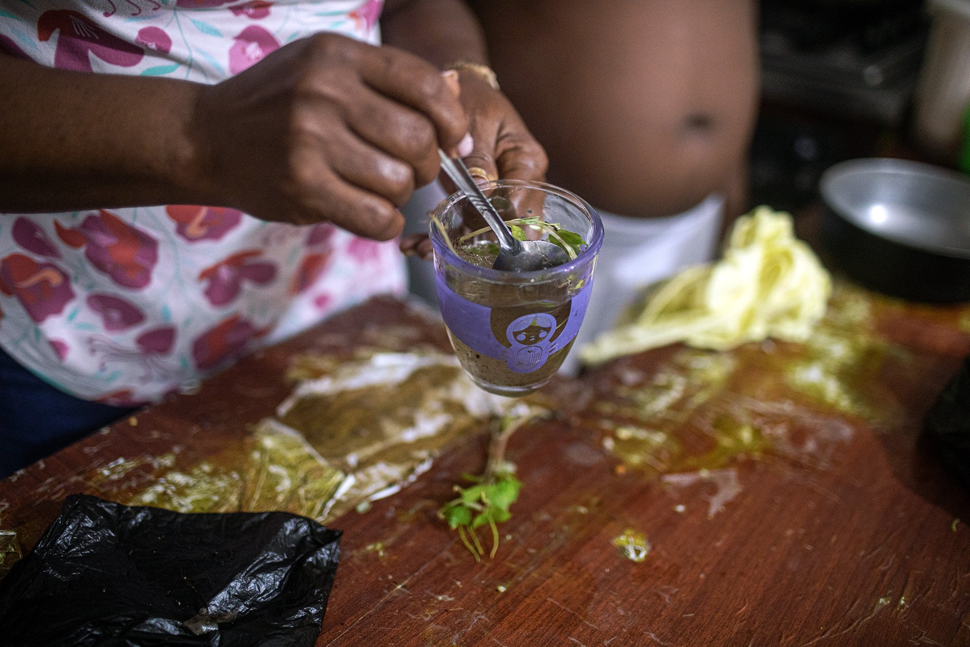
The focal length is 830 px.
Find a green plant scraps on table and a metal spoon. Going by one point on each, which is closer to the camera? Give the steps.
Green plant scraps on table: pixel (486, 493), depth: about 43.1 cm
Metal spoon: pixel (506, 241), depth: about 37.7 cm
Compare the depths: 37.7 < 43.1
Closer: metal spoon
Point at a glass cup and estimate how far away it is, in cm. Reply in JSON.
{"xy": [512, 302], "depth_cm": 36.0}
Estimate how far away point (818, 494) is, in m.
0.46
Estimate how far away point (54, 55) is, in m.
0.42
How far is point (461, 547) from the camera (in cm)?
41.6
